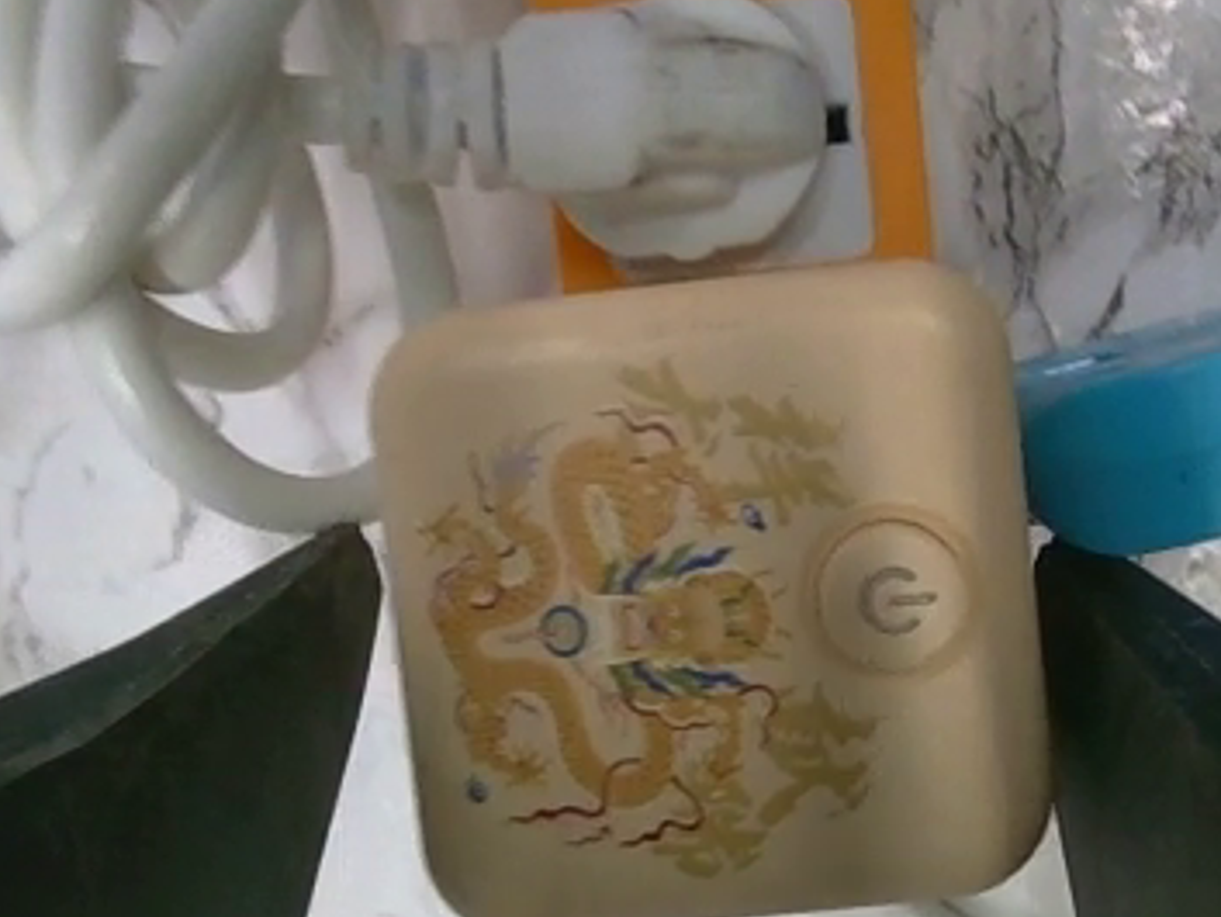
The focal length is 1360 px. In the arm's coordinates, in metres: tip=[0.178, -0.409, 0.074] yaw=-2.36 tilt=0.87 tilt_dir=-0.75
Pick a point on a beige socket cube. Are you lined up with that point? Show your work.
Beige socket cube: pixel (707, 524)
Spot straight below the gripper: (708, 574)
Gap right in the picture ≈ 0.003 m
Gap up in the picture ≈ 0.008 m
Picture right, in the arm's axes = (cos(yaw), sin(yaw)) = (cos(-2.36), sin(-2.36)) = (-0.710, -0.704)
Picture up, in the arm's axes = (-sin(yaw), cos(yaw)) = (0.704, -0.710)
Move = gap right * picture right + gap up * picture up = 0.003 * (-0.710, -0.704) + 0.008 * (0.704, -0.710) = (0.004, -0.008) m
Goal = tip + move = (0.178, -0.409) + (0.004, -0.008) = (0.182, -0.417) m
Length of the move = sqrt(0.004^2 + (-0.008)^2) = 0.009 m
Lined up (within 0.02 m)? 0.009 < 0.02, so yes
